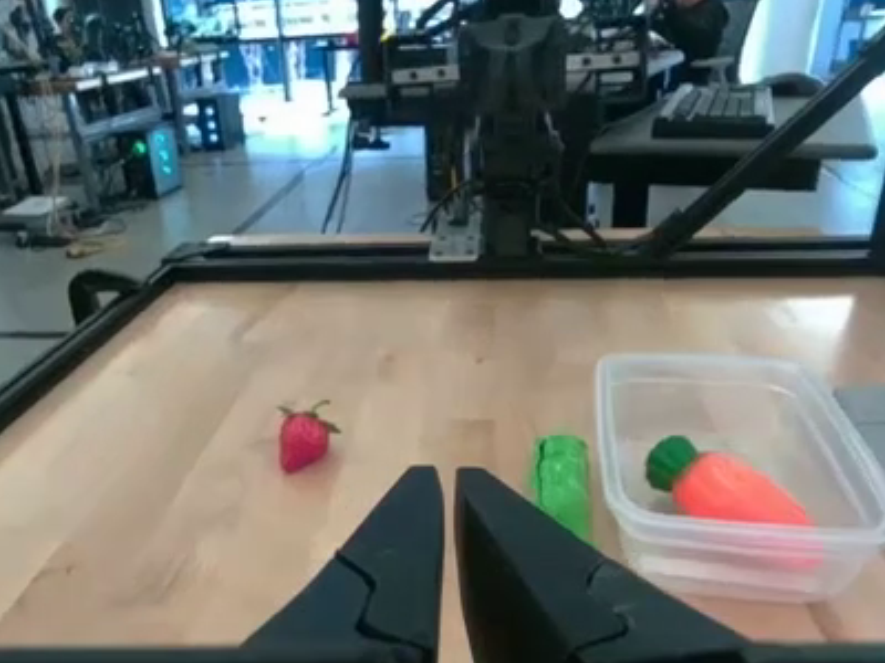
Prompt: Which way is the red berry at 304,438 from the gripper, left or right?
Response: Left.

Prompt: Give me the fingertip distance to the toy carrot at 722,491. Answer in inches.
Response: 11.3 inches.

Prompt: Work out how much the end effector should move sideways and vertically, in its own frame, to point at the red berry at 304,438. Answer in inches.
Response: Left by 2.5 inches, then down by 5.2 inches.

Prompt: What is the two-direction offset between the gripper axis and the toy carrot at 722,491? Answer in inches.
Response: Right by 6.0 inches, then down by 4.5 inches.

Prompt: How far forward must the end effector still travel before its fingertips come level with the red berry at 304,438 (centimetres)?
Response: 31.2 centimetres.

